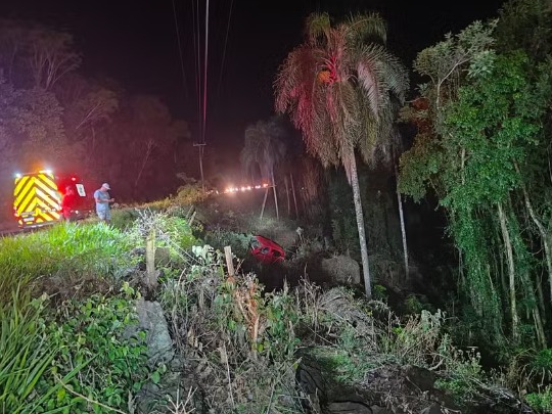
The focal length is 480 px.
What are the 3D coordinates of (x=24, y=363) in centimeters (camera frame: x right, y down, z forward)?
(-200, 124, 380)

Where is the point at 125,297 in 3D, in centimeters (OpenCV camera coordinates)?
(-166, 100, 528)

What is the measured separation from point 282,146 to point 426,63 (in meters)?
21.9

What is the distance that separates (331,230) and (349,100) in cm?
1470

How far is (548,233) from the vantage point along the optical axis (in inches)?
475

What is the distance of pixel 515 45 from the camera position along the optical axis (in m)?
11.1

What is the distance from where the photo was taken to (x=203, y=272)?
653 cm

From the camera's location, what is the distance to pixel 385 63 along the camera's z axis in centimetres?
1393

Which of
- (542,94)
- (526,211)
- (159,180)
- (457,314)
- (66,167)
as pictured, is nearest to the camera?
(542,94)

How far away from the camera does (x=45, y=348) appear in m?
4.08

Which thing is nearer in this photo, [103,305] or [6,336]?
[6,336]

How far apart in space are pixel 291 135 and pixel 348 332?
1085 inches

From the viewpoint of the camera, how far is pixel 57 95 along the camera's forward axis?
31.0 m

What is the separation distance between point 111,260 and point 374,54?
10.3 m

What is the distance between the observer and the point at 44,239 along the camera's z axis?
7360mm

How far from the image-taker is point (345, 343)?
662 cm

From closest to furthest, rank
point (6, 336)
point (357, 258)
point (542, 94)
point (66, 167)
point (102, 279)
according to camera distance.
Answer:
point (6, 336) < point (102, 279) < point (542, 94) < point (357, 258) < point (66, 167)

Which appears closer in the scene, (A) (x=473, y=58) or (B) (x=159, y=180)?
(A) (x=473, y=58)

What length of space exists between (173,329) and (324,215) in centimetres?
2580

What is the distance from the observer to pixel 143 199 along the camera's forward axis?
4204cm

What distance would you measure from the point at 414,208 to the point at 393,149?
700 cm

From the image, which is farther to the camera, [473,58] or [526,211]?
[526,211]

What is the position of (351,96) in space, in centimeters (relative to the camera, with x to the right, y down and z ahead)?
(220, -324, 1413)
